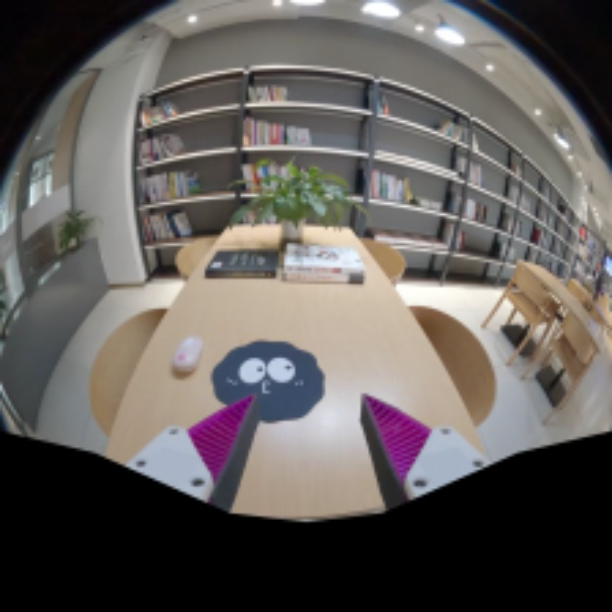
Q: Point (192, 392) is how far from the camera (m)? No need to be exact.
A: 0.40
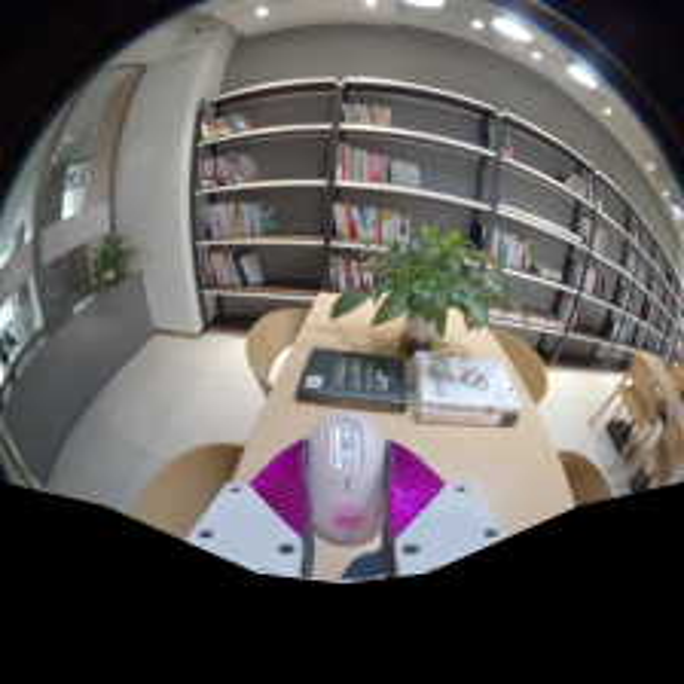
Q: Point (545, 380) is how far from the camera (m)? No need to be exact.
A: 0.72
